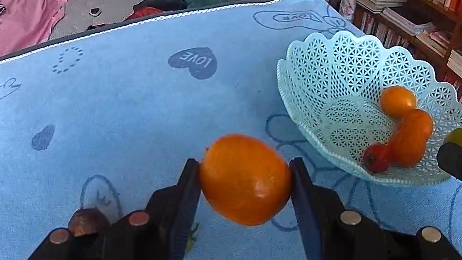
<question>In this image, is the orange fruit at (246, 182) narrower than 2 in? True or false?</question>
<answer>true</answer>
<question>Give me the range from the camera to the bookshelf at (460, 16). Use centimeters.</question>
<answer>98.7 cm</answer>
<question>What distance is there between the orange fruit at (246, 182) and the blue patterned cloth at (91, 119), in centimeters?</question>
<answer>24.7 cm</answer>
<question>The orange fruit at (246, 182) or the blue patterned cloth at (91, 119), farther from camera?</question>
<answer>the blue patterned cloth</answer>
